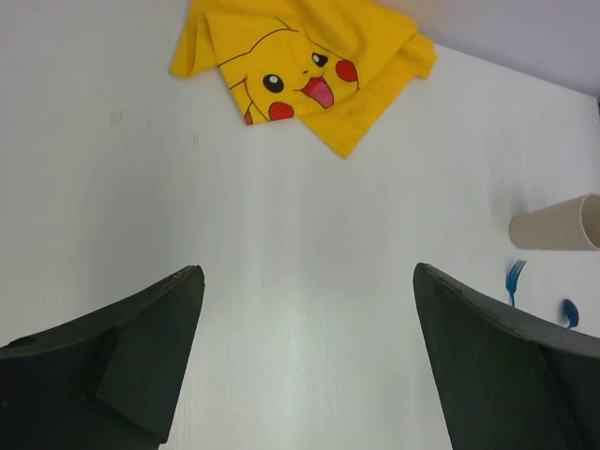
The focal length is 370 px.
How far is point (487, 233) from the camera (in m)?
0.62
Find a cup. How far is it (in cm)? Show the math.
Pixel: (567, 225)
Endpoints: (554, 204), (554, 249)
Size in pixels = 249 − 204 = 45 px
True size ≈ 7.1 cm
Distance = focal length × true size / size in pixels = 370 × 7.1 / 45 = 58.4 cm
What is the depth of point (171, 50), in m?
0.46
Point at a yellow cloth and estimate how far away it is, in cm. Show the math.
Pixel: (325, 63)
Endpoints: (186, 20), (398, 93)
Size in pixels = √((398 − 186)² + (93 − 20)²) = 224 px
True size ≈ 32.7 cm
Distance = focal length × true size / size in pixels = 370 × 32.7 / 224 = 54.0 cm
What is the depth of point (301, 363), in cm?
46.3
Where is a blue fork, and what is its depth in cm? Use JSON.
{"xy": [513, 272], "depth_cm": 62.5}
